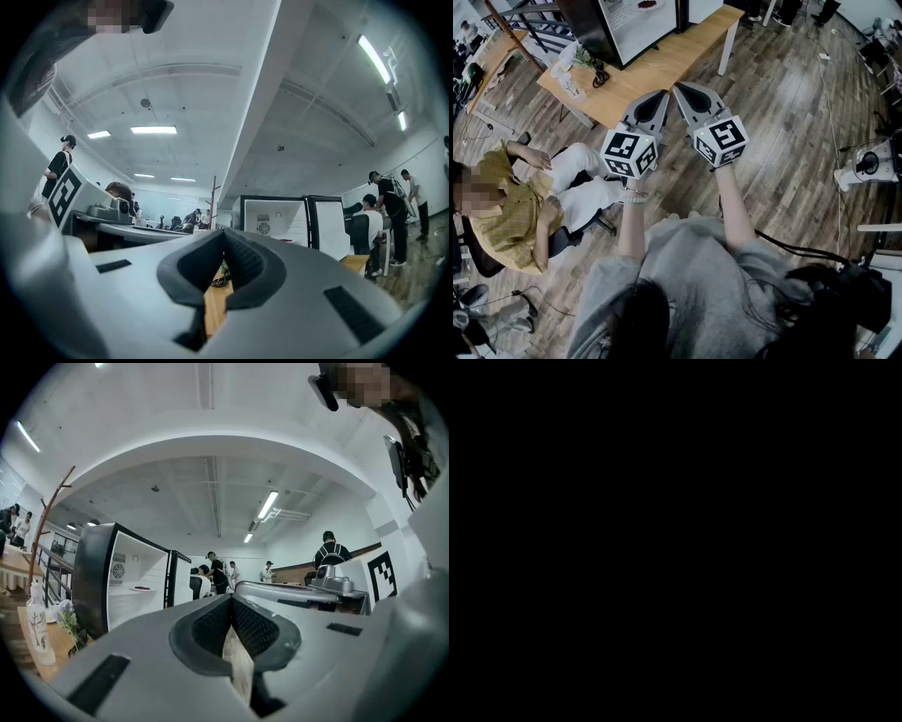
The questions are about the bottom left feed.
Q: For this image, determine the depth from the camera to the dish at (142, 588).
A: About 0.48 meters.
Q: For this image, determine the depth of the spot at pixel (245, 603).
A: About 0.09 meters.
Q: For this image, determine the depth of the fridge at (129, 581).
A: About 0.51 meters.
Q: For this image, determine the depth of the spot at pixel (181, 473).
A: About 2.25 meters.
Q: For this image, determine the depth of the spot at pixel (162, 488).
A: About 2.58 meters.
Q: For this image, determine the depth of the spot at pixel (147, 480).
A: About 2.31 meters.
